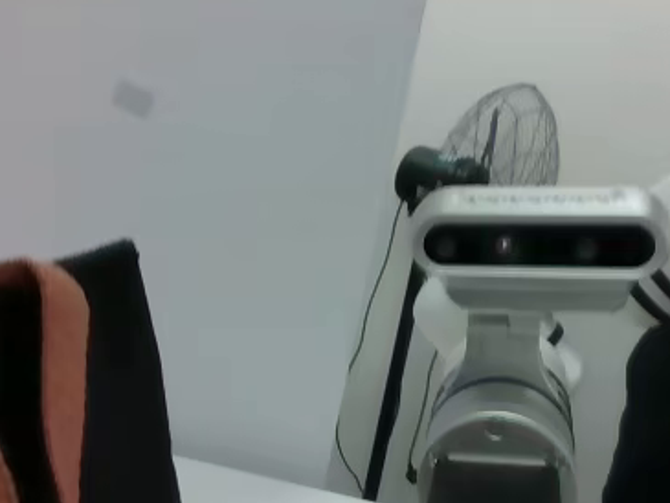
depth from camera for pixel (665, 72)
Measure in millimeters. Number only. 2233
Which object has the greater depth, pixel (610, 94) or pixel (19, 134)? pixel (610, 94)
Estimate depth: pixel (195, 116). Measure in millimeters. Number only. 866
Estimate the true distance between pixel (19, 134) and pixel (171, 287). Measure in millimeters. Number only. 169
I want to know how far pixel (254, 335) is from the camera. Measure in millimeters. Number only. 870
